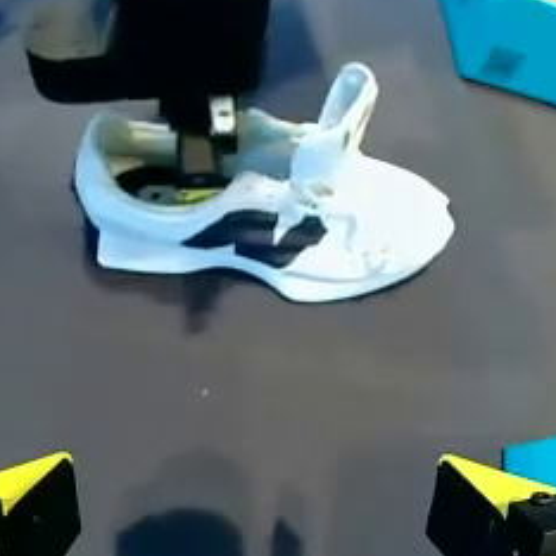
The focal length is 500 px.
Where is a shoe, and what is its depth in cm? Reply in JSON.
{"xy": [326, 222], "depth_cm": 34.7}
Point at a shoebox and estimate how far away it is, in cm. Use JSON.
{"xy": [552, 24], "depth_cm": 41.3}
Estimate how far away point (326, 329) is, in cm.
38.6
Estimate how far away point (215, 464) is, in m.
0.34
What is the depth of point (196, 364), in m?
0.37
